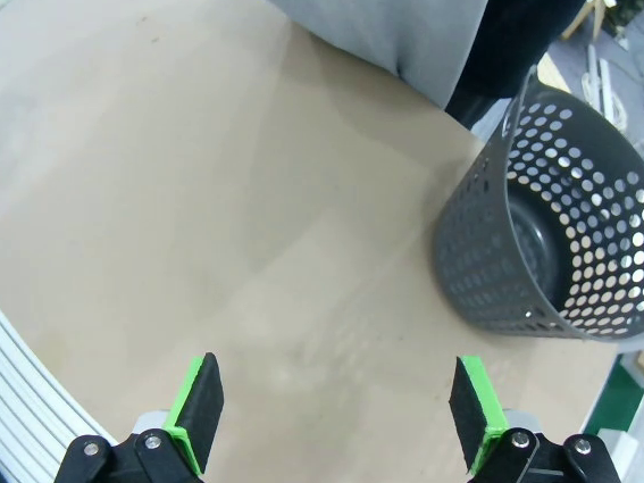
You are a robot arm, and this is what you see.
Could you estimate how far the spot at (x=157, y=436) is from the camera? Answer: The depth is 94 mm.
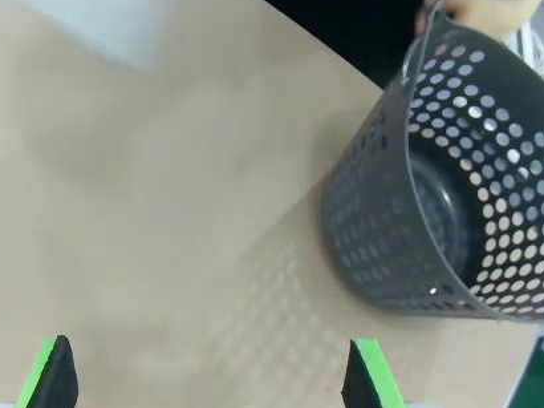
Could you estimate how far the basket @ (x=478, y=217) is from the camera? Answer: The depth is 535 mm.
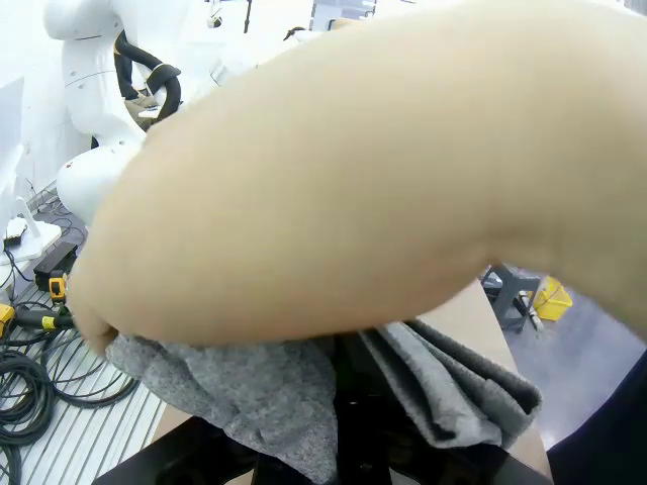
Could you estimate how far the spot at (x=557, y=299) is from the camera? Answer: The depth is 2145 mm.
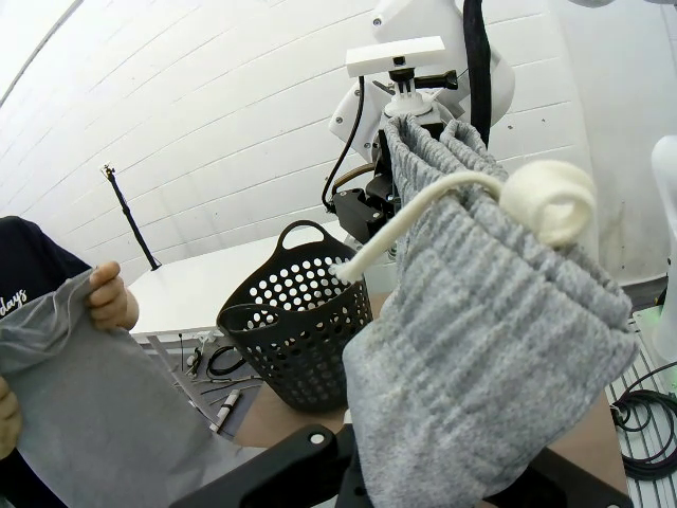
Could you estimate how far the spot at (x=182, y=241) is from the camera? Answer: The depth is 2239 mm.
